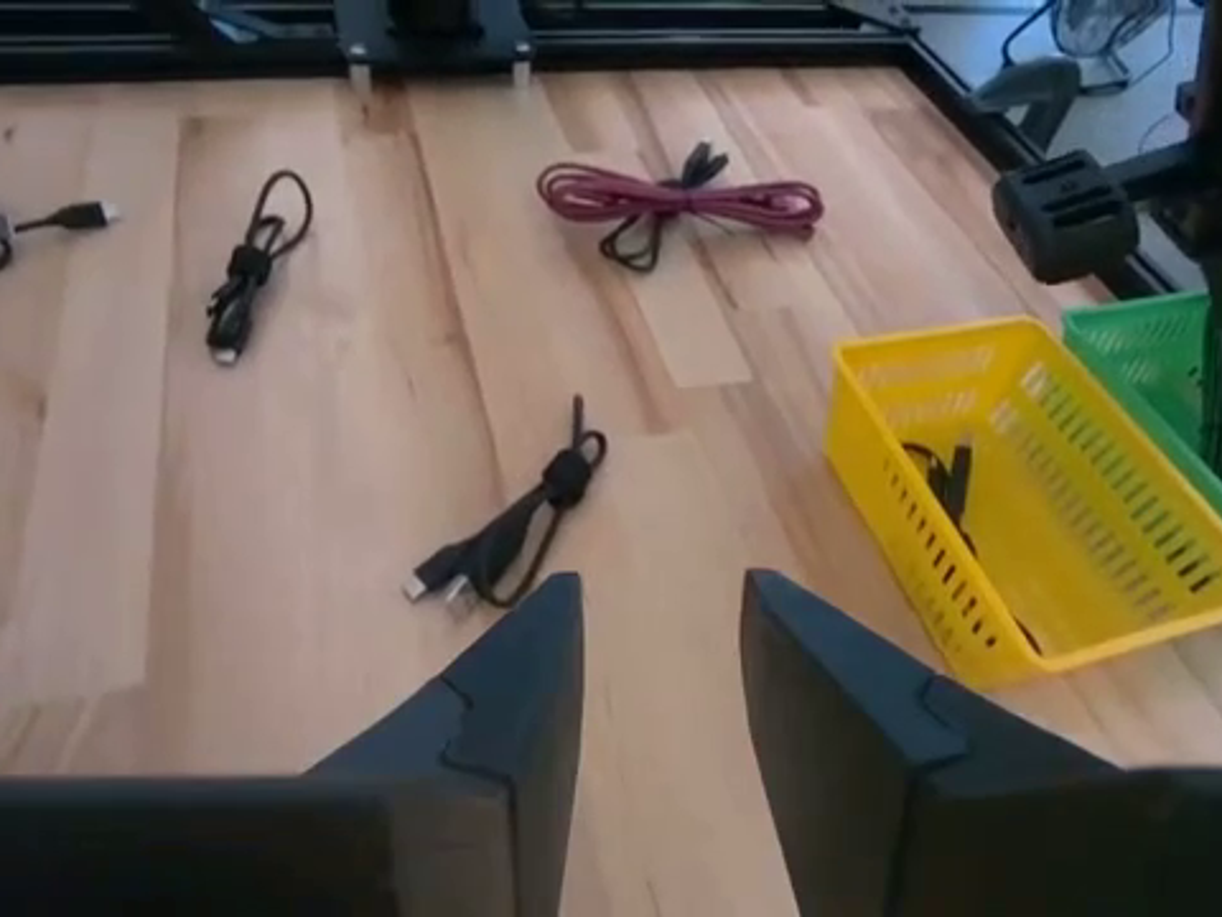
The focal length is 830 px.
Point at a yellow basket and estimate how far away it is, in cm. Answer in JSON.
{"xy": [1111, 569], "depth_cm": 34.8}
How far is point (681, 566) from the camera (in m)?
0.338
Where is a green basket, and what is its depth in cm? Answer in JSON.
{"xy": [1139, 340], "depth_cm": 40.6}
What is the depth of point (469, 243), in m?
0.452
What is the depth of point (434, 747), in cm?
6.1
